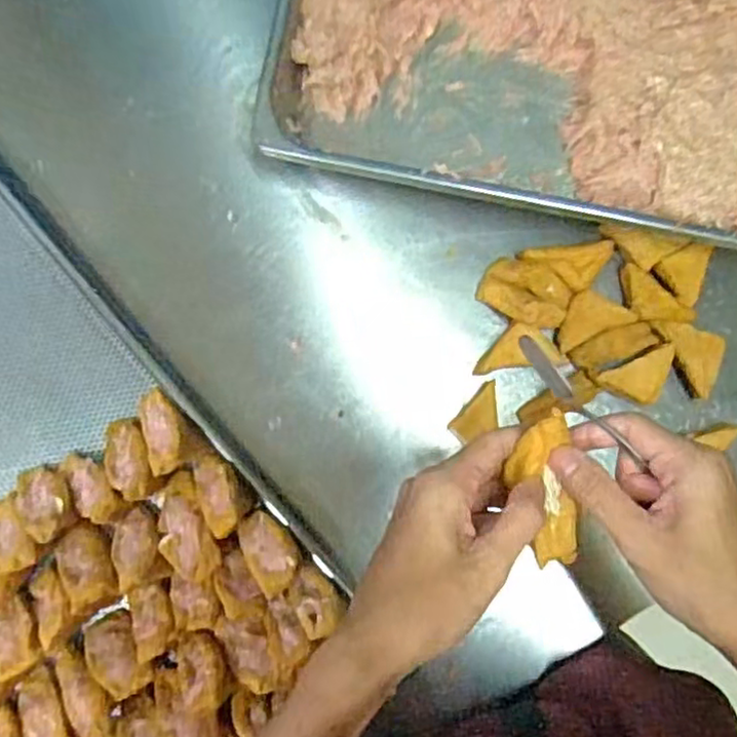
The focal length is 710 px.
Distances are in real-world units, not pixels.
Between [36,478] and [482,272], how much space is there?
0.42 meters

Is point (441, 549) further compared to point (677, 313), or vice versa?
point (677, 313)

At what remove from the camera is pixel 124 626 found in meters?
0.60

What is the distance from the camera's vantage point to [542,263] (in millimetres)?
623

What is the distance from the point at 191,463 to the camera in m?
0.62

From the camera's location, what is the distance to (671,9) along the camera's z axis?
0.64 m

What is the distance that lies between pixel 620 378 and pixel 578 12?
33.7cm

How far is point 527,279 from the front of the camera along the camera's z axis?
0.61 metres

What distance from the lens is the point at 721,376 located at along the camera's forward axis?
63.5cm

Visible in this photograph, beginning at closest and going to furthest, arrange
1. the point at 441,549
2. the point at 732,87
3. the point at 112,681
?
the point at 441,549, the point at 112,681, the point at 732,87

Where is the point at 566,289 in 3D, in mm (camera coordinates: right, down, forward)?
(181, -72, 629)

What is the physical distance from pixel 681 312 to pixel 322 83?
37.5 cm

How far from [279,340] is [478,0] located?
0.36m

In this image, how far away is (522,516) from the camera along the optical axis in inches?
14.38

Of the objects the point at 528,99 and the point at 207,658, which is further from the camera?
the point at 528,99

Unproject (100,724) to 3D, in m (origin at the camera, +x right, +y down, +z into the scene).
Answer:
(-0.200, 0.271, 0.561)

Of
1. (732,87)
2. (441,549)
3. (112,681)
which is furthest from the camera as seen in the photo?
(732,87)

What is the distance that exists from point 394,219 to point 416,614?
1.366 ft

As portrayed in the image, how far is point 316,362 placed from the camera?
0.65m

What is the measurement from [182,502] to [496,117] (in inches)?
17.44

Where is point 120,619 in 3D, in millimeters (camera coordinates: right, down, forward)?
(-201, 209, 616)

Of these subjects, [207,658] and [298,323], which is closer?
[207,658]

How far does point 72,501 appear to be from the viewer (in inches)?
23.68
